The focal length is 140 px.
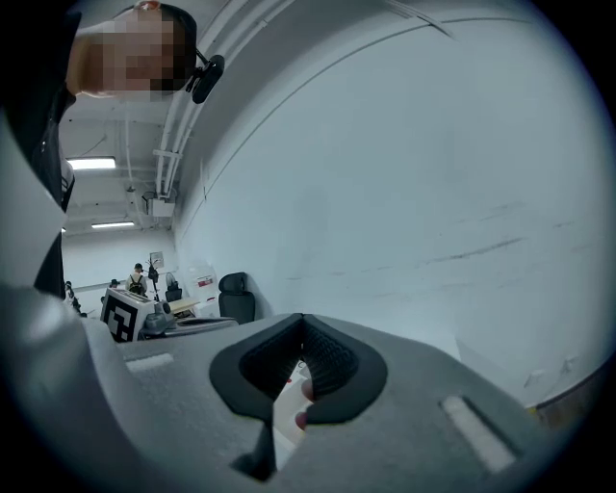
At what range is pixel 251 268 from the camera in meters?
1.024

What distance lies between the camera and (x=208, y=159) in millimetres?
1471

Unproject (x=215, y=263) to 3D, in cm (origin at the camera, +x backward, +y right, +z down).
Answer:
(-149.9, -104.1, 20.4)

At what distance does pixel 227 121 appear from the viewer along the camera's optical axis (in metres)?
1.156

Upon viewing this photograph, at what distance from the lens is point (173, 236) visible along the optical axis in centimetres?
408.3

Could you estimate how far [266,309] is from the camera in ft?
3.196

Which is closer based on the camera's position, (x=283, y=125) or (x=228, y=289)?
(x=283, y=125)

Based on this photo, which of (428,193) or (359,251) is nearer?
(428,193)

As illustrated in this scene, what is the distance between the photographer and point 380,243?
0.509 meters

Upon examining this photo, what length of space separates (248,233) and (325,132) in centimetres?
79.3

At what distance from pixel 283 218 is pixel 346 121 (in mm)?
562

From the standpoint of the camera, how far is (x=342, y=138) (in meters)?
0.540

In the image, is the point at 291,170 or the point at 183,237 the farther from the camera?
the point at 183,237

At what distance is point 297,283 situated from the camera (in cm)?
76.8

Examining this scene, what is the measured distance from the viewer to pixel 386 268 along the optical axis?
19.76 inches

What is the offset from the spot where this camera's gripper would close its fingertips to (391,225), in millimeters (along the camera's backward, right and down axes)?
(-374, 311, -124)

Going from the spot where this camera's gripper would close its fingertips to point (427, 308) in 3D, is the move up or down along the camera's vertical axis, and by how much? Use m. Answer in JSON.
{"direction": "down", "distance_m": 0.176}

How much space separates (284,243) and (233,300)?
27.27 inches

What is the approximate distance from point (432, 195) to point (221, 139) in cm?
185.4

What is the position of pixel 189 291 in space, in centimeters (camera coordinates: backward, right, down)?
(-308.9, -303.8, 118.7)

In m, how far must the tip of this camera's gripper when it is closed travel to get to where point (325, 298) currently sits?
0.607

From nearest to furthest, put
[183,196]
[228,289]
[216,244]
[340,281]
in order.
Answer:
[340,281] → [228,289] → [216,244] → [183,196]

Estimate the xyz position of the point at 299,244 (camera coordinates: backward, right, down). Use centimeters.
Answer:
(-73.5, -3.5, -0.7)

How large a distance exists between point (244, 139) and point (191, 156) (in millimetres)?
2149

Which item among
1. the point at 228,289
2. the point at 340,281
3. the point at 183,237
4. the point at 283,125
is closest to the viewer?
the point at 340,281

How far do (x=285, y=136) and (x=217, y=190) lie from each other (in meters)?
0.990

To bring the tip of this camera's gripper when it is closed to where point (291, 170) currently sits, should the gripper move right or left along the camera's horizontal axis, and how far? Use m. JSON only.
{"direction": "left", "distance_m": 0.075}
